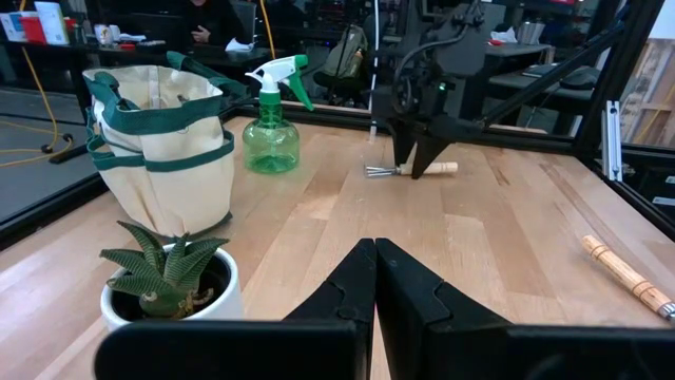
A time-of-flight sensor at the camera times light round trips. Which gives the longer round trip: the pale wooden handle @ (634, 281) or the green spray bottle @ (270, 133)?
1: the pale wooden handle
2: the green spray bottle
2
Is the pale wooden handle in the direction the gripper goes when it moves left in the camera image?
1: no
2: yes
1
Assuming they are the same real size, which would fill less of this camera's frame, the pale wooden handle or the green spray bottle @ (270, 133)?
1: the green spray bottle
2: the pale wooden handle
1
If this image is rotated 90 degrees clockwise, would the pale wooden handle end up below or above the gripper?
1: above
2: below
2
From the camera's own point of view, is the bag @ (160, 144) toward its right or left?
1: left
2: right
1
In a y-up frame laid over the photo, is the y component of the offset vector from the pale wooden handle toward the green spray bottle @ (270, 133) positive or negative?
1: positive
2: negative
1
